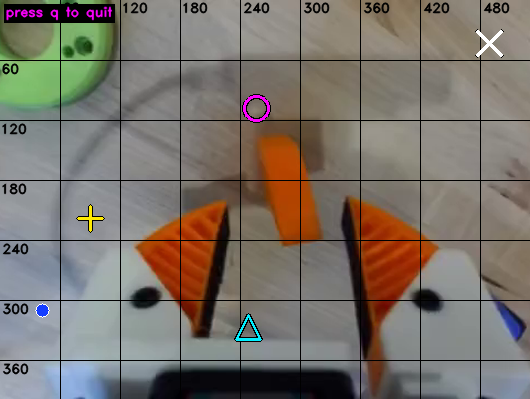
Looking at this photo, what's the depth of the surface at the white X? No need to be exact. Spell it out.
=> twenty-six centimetres
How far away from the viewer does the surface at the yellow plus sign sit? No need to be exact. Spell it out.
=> twenty-six centimetres
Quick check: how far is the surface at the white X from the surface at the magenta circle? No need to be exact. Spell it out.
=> sixteen centimetres
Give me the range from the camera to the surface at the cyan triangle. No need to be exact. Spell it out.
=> thirty centimetres
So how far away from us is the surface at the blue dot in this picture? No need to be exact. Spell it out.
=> twenty-eight centimetres
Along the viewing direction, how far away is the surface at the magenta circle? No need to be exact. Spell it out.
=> twenty-six centimetres
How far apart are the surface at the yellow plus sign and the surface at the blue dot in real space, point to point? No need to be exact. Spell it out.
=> eight centimetres
